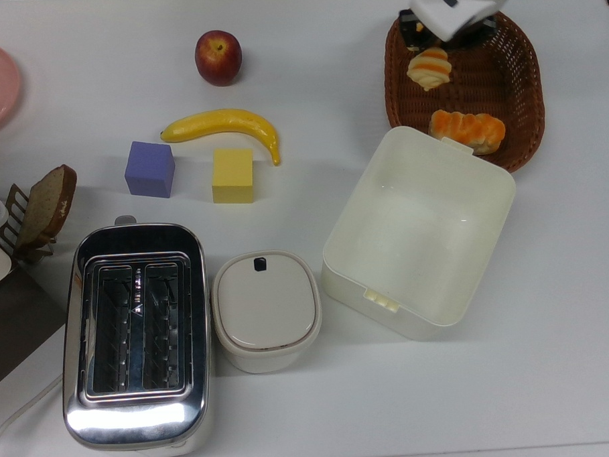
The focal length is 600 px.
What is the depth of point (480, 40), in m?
0.824
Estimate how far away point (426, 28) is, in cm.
80.6
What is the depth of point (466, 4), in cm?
67.9
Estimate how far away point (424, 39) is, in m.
0.834
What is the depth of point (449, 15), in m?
0.683
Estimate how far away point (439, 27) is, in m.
0.688
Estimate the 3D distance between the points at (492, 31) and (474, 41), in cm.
2.9
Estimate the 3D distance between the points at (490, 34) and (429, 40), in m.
0.081
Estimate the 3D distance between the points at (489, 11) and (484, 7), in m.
0.020
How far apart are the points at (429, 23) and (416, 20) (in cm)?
11.2
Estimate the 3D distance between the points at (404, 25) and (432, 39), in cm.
5.0
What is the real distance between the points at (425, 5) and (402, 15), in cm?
12.4
